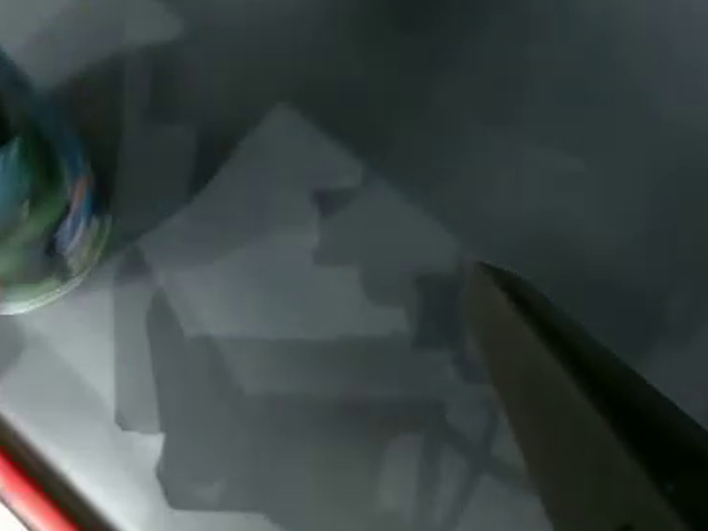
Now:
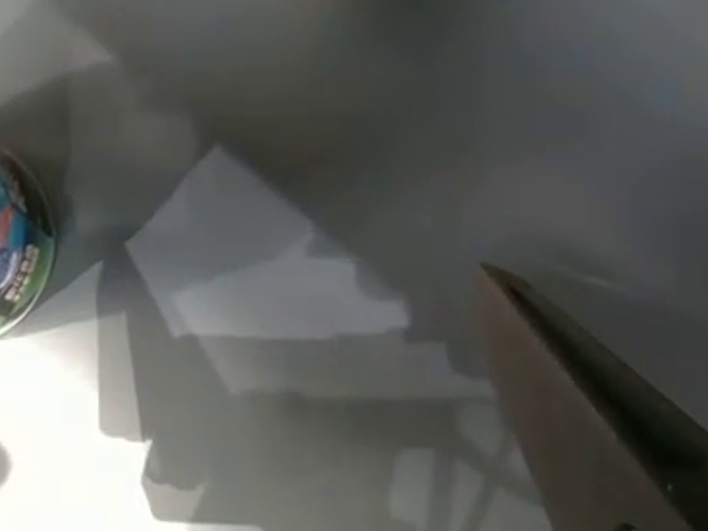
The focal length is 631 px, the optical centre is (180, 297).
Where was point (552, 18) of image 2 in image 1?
out of view
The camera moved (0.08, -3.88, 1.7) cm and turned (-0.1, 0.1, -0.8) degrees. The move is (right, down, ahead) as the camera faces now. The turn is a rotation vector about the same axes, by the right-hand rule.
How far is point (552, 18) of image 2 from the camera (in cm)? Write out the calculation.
Match in image 1: out of view, so can't triangulate
Depth ≈ 22.1 cm
